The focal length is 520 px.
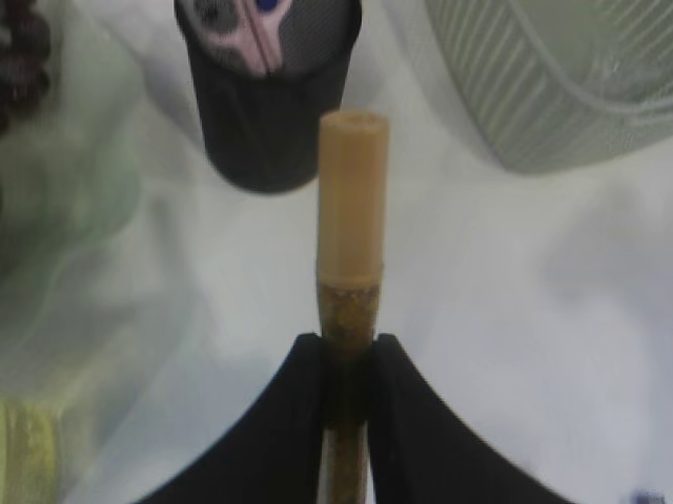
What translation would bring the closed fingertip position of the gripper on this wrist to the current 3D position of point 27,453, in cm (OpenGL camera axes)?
(-13.0, -5.9, -9.5)

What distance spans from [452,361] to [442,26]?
8.51 inches

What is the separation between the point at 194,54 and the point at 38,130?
0.430 feet

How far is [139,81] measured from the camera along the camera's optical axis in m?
0.274

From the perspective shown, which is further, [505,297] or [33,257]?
[505,297]

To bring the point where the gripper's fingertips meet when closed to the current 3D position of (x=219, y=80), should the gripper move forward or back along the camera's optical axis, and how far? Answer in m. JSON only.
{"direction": "forward", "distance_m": 0.110}

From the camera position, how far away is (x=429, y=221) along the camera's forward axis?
32.1 cm

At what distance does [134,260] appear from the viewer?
28.7cm

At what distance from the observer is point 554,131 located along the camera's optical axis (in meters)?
0.286

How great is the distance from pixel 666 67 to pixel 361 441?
1.146 ft

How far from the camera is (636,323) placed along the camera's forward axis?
0.313 metres

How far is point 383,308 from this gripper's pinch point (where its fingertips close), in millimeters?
177

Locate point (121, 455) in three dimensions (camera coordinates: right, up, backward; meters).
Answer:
(-0.103, -0.106, -0.250)

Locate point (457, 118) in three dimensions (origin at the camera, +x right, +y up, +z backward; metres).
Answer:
(0.083, 0.080, -0.354)

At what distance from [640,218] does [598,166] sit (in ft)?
0.143

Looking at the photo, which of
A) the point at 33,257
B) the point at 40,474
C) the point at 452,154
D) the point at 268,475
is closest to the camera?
the point at 268,475

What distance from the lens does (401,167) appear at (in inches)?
13.11

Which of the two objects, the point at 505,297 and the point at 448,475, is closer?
the point at 448,475

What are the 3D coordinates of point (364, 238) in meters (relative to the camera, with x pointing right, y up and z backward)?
(0.005, -0.001, -0.097)

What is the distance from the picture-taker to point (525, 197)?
33.6 cm

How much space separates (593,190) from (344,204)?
304mm

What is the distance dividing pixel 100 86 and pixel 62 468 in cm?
19.4

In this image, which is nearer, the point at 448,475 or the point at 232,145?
the point at 448,475

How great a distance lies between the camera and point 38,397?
25.5 cm

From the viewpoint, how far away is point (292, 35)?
24.3 cm

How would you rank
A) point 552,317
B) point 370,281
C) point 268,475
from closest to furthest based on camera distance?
point 268,475
point 370,281
point 552,317

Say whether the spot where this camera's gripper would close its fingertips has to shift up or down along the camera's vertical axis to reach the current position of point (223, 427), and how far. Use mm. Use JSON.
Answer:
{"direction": "down", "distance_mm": 65}
